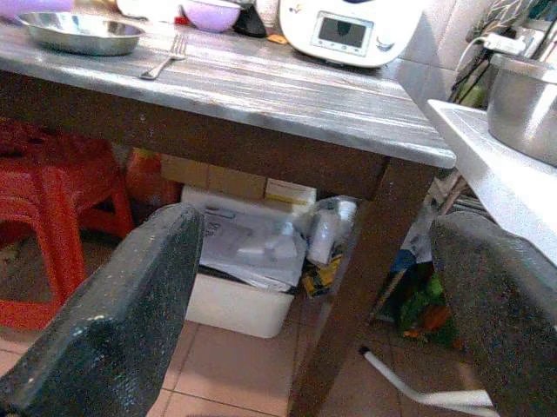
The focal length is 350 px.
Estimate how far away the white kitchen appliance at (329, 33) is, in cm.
71.6
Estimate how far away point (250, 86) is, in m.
0.480
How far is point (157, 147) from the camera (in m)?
0.469
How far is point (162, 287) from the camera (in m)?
0.072
